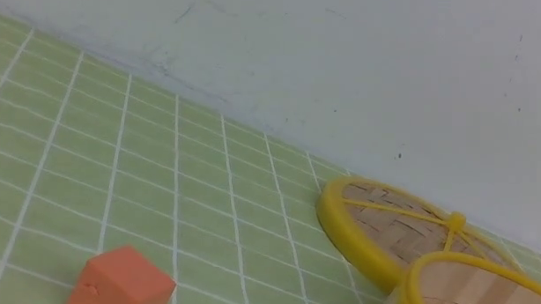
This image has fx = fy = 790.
the point at [7, 272] range from camera	40.3 cm
estimated depth of the point at [375, 245]	63.3 cm
3D distance between the point at [379, 89] and the point at [510, 167]	18.4 cm
distance from the point at [43, 120] to the point at [375, 245]	27.5 cm
